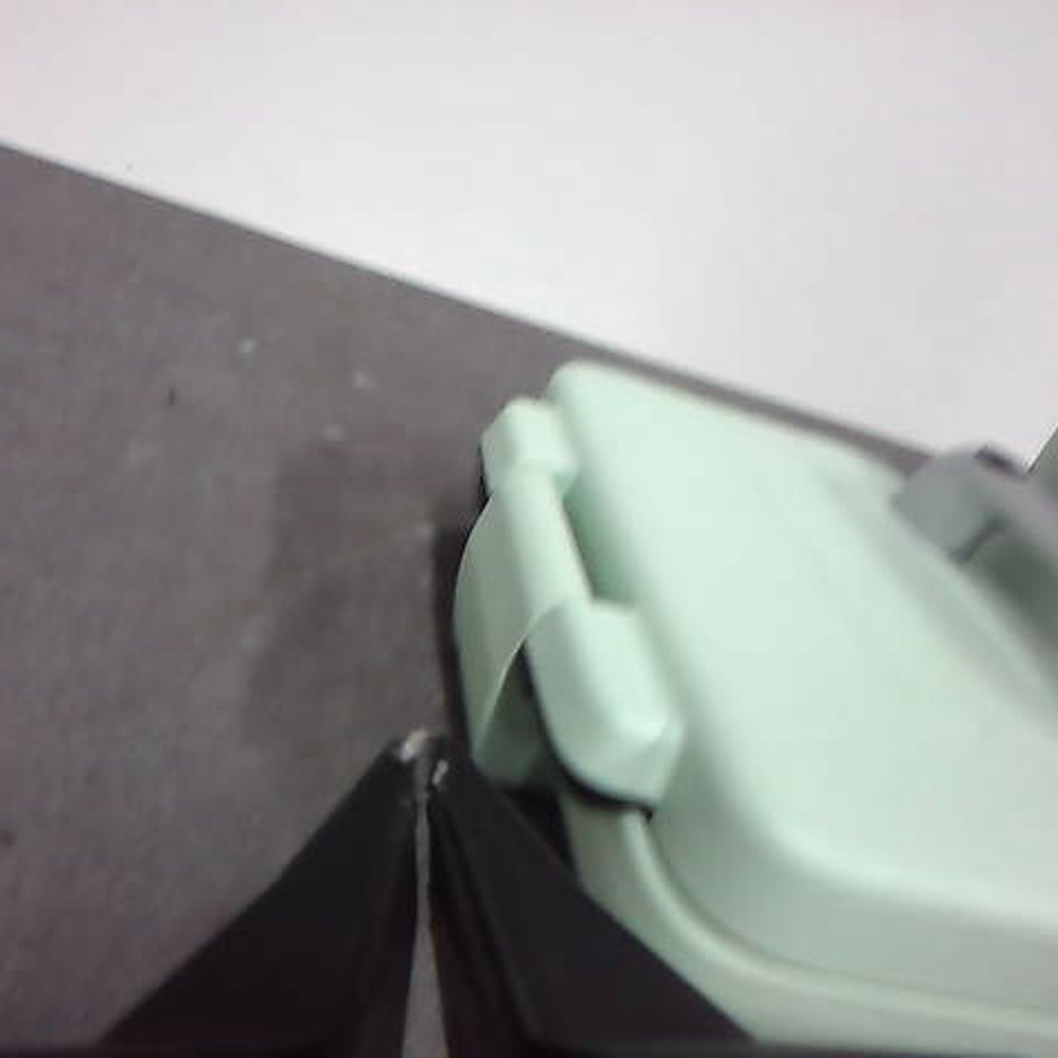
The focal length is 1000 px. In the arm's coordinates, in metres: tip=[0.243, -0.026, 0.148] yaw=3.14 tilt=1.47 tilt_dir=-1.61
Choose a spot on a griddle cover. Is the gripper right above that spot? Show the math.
Griddle cover: pixel (803, 684)
Going straight down, the gripper lands: below the picture
Error right in the picture ≈ 0.113 m
Error up in the picture ≈ 0.113 m
Picture right, in the arm's axes = (cos(yaw), sin(yaw)) = (cos(3.14), sin(3.14)) = (-1.000, 0.002)
Picture up, in the arm's axes = (-sin(yaw), cos(yaw)) = (-0.002, -1.000)
Move = error right · picture right + error up · picture up = 0.113 · (-1.000, 0.002) + 0.113 · (-0.002, -1.000) = (-0.113, -0.113) m
Goal = tip + move = (0.243, -0.026) + (-0.113, -0.113) = (0.130, -0.139) m
Length of the move = √((-0.113)² + (-0.113)²) = 0.160 m
Lined up (within 0.02 m)? 0.160 ≥ 0.02, so no
